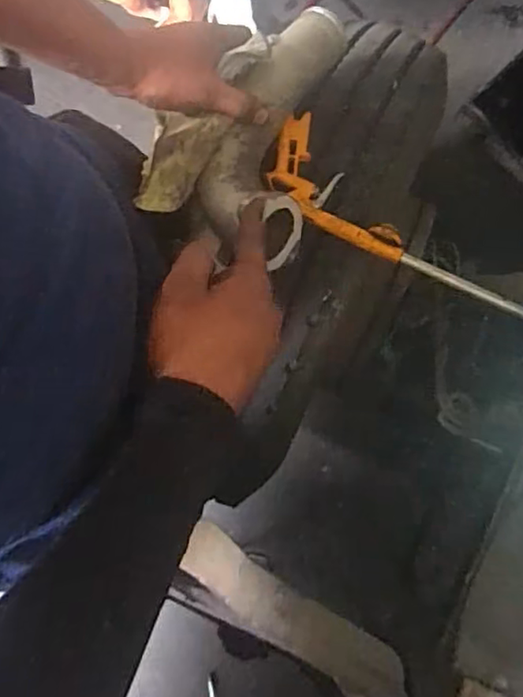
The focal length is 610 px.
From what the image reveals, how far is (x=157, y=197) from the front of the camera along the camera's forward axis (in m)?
0.531

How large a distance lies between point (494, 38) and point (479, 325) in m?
0.909

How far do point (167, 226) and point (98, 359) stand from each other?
21.7 centimetres

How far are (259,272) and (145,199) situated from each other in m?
0.161

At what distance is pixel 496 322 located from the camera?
2.711ft

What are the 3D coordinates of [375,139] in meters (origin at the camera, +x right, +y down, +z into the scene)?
(0.126, -0.232, 0.629)

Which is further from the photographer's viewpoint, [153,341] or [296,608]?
[296,608]

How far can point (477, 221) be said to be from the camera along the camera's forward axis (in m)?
1.324

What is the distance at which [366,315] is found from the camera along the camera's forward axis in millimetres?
893

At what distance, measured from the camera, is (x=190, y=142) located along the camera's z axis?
52.4 cm

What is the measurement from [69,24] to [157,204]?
0.161 m

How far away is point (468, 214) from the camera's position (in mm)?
1330

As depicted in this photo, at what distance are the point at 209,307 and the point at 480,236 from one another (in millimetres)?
1094

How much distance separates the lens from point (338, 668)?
52.1cm

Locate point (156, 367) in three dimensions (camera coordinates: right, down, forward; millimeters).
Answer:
(-64, 6, 395)

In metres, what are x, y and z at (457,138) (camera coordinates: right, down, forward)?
(0.448, -0.485, 1.293)

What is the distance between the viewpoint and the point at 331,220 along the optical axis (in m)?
0.569

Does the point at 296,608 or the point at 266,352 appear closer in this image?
the point at 266,352

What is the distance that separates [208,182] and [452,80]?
1067 millimetres

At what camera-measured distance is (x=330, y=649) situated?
0.519m
